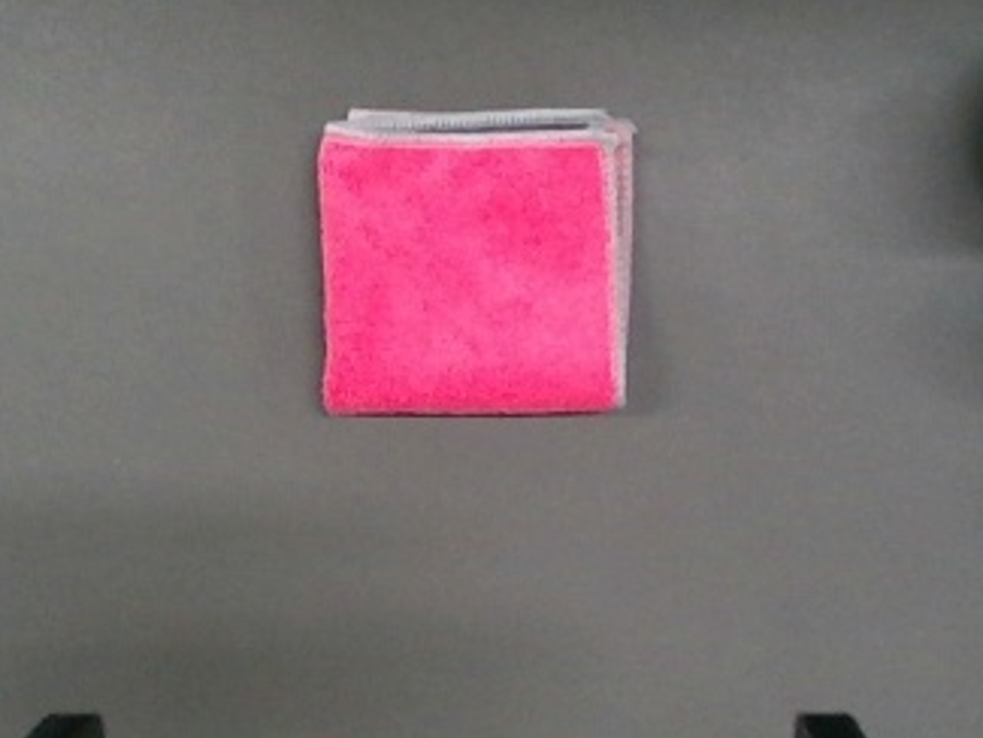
[request] Does the photo show a pink cloth? Write 1 for yes and 0 for no.
[reply] 1
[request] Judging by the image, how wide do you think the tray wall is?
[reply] No tray wall in view
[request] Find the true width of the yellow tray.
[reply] Not in frame
